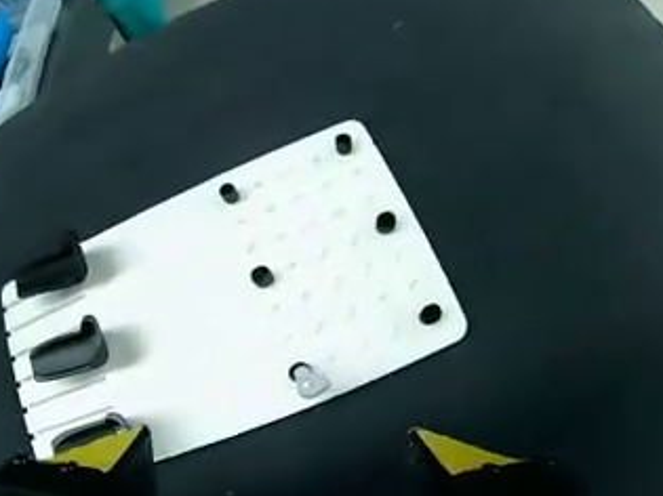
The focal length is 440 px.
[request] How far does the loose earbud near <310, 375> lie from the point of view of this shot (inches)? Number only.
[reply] 8.5
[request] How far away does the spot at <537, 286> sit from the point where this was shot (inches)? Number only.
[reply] 10.3
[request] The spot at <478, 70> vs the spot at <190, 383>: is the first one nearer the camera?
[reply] no
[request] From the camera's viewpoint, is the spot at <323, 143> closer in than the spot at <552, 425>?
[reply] no
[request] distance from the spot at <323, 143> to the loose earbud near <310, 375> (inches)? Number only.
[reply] 6.0
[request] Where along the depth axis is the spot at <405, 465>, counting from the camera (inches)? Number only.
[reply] 9.2
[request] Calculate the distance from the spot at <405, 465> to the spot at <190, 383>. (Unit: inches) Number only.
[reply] 5.4
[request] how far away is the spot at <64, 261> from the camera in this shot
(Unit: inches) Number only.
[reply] 9.7
